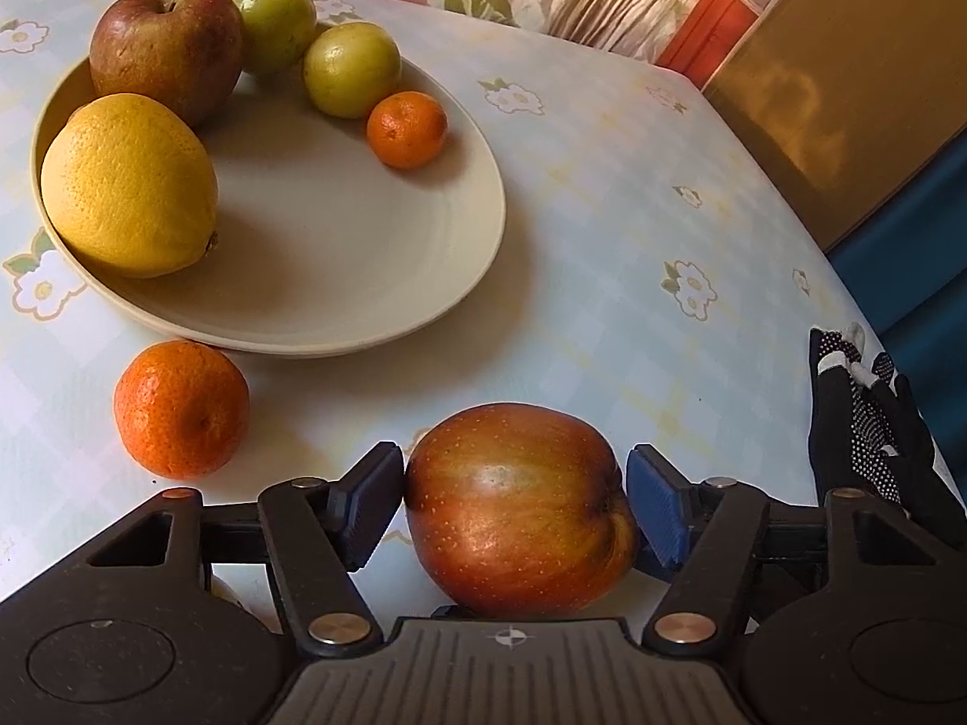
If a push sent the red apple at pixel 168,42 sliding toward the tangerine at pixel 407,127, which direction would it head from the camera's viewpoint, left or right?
right
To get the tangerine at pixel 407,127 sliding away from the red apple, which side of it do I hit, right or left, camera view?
left
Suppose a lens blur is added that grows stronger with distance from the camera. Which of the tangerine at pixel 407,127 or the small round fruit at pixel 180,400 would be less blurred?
the small round fruit
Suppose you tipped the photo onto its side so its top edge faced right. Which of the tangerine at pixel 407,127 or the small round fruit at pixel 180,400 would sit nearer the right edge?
the tangerine
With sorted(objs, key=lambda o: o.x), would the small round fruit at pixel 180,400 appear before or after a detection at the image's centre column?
before
